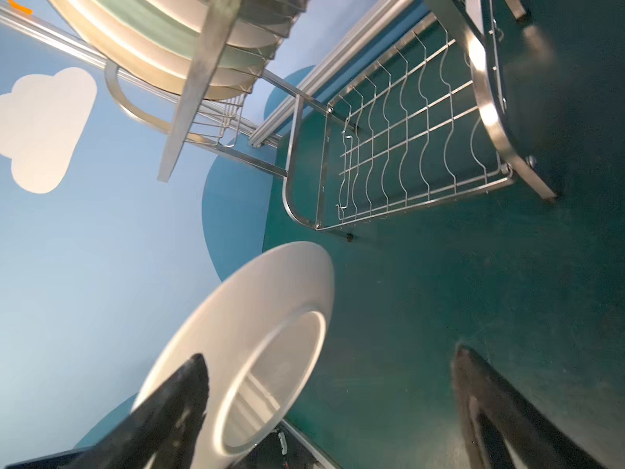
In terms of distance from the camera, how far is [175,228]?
0.754 metres

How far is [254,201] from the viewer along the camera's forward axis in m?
0.892

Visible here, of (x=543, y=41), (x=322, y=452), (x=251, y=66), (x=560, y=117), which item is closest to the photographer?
(x=251, y=66)

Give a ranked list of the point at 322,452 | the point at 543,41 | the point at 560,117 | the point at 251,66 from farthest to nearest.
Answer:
the point at 322,452 > the point at 543,41 > the point at 560,117 > the point at 251,66

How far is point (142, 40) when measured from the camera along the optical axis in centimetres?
16.6

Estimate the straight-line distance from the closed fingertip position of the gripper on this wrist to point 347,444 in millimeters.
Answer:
415

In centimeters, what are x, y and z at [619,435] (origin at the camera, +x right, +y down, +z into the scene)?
(23.8, 14.5, 20.3)

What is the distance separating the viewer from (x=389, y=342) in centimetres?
39.0

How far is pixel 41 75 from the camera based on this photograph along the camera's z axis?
2.023ft

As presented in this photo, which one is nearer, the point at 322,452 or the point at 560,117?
the point at 560,117

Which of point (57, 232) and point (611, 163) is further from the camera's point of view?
point (57, 232)

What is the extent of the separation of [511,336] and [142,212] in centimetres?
80.8

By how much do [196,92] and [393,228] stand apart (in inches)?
13.22

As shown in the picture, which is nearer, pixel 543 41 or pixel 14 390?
pixel 543 41

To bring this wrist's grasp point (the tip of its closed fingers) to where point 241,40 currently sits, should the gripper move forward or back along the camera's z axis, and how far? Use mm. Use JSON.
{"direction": "forward", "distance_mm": 80}

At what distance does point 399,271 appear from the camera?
398mm

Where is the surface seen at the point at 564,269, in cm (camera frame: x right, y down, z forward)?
(24.1, 3.1, 24.4)

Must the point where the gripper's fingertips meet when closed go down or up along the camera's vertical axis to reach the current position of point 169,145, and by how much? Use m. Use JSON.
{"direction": "up", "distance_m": 0.122}

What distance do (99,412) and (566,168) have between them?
952mm

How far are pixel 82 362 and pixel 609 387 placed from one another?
0.884 meters

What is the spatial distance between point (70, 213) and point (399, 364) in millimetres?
766

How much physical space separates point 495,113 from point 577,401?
0.785 feet

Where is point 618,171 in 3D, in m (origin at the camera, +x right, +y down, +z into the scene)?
(0.277, -0.053, 0.224)

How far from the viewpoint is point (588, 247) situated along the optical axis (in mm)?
233

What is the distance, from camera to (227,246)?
2.721 feet

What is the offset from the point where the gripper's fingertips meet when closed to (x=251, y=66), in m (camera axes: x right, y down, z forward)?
(-0.055, -0.176, 0.117)

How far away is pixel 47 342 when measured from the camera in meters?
0.602
